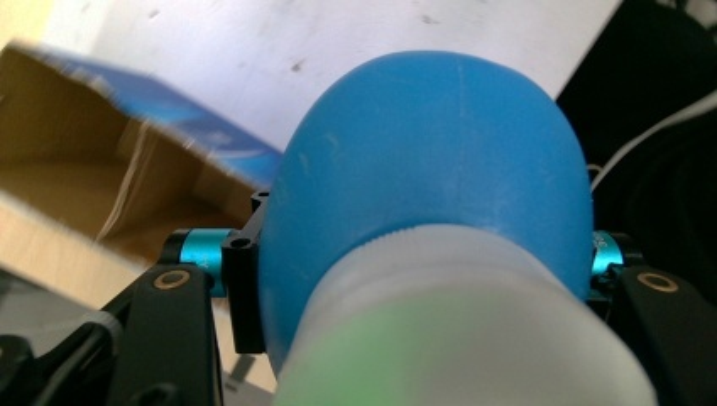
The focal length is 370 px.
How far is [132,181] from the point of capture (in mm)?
256

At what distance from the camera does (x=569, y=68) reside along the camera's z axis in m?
0.39

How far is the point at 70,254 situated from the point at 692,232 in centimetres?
71.9

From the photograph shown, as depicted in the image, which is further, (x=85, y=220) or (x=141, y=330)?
(x=85, y=220)

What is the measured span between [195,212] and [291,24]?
8.63 inches

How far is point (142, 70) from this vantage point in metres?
0.39

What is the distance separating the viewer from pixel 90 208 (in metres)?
0.29

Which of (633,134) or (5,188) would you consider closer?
(5,188)

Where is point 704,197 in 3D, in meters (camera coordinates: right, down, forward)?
(0.369, -0.007, 0.389)

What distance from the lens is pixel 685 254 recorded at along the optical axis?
392 millimetres

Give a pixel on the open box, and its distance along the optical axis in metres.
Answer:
(109,178), 0.346 metres

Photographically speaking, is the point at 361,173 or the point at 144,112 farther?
the point at 144,112

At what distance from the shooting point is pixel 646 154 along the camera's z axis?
1.504 feet

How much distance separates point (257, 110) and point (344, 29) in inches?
4.94

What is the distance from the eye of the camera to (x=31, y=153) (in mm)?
303

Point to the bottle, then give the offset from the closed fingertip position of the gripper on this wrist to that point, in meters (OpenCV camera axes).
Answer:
(432, 170), offset (0.007, -0.009, -0.029)

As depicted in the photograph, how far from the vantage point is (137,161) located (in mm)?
249

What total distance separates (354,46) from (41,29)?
327 millimetres

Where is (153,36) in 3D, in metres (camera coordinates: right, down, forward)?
(-0.216, -0.175, 0.383)
